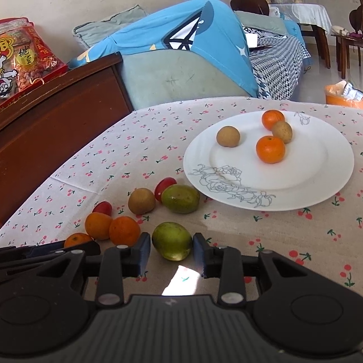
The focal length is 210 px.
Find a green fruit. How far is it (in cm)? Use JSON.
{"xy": [172, 240], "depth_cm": 13.7}
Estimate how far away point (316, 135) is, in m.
0.210
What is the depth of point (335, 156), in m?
0.170
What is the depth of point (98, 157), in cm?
35.9
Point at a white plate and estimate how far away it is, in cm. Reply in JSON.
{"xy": [314, 174], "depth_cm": 17.2}
